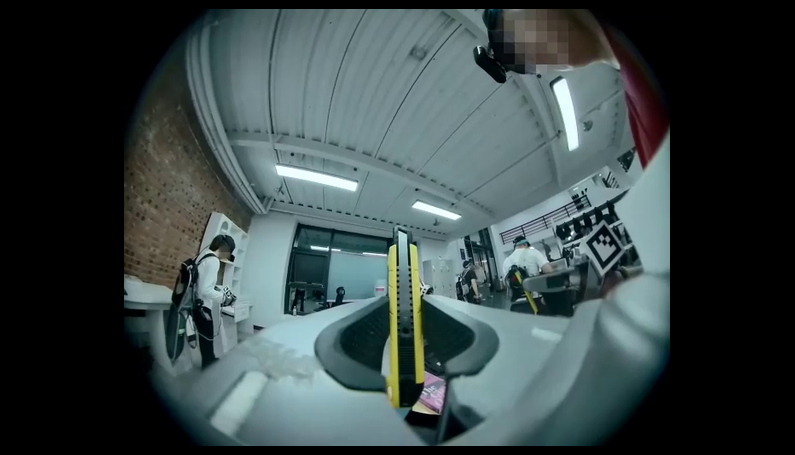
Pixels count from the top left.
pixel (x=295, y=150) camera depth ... 1.2 m
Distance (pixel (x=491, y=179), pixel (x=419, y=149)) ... 1.5 m
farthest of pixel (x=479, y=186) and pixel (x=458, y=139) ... Pixel (x=479, y=186)
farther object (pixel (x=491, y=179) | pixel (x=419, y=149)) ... Pixel (x=491, y=179)
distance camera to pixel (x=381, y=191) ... 2.4 m
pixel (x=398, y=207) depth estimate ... 2.9 m
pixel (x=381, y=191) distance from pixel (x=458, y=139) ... 1.6 m
